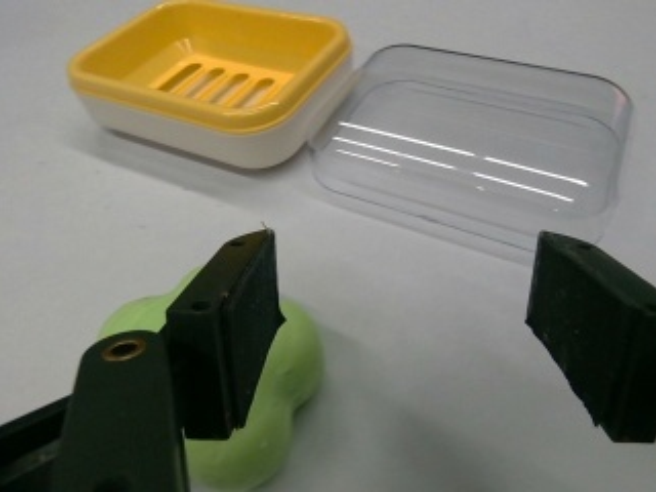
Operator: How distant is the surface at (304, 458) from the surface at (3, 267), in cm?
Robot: about 15.7 centimeters
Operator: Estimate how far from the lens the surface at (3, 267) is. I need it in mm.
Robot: about 202 millimeters
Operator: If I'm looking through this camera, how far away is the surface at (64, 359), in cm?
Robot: about 16.9 centimeters
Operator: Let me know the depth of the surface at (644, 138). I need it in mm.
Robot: about 198 millimeters
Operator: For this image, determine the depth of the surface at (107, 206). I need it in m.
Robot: about 0.218 meters
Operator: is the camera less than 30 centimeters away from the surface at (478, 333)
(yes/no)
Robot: yes
